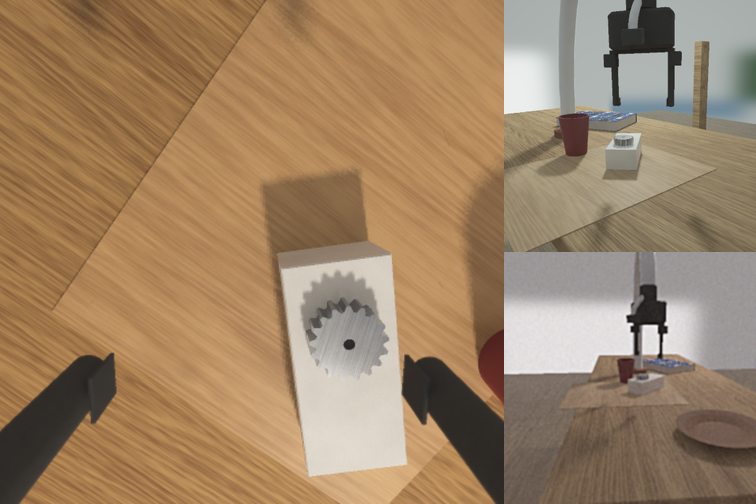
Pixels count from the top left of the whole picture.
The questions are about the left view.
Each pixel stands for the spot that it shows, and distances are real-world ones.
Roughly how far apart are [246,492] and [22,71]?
0.321 meters

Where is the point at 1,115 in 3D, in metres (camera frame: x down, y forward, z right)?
(-0.084, 0.218, -0.153)

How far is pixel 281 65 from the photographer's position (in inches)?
8.13

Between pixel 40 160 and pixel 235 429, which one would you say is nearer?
pixel 40 160

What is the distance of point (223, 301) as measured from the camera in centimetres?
23.7

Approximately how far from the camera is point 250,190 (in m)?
0.222

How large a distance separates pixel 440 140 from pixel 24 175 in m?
0.260

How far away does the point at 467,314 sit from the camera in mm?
234

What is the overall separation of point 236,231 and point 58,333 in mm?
141

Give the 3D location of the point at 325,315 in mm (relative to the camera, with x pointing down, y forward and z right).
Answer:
(33, 183, 38)

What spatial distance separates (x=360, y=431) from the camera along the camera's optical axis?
20.7 centimetres

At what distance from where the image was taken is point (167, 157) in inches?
8.62

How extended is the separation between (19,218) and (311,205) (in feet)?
0.613

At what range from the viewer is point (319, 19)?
20.1cm

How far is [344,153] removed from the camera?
0.707ft
